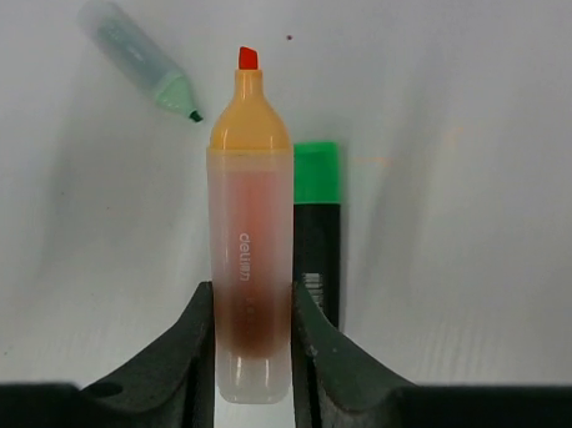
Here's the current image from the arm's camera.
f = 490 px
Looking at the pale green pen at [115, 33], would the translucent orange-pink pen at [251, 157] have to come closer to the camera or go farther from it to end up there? farther
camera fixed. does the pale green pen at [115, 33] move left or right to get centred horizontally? right
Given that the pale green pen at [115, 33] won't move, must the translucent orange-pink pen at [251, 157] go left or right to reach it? left
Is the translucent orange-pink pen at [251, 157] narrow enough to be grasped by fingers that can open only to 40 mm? yes
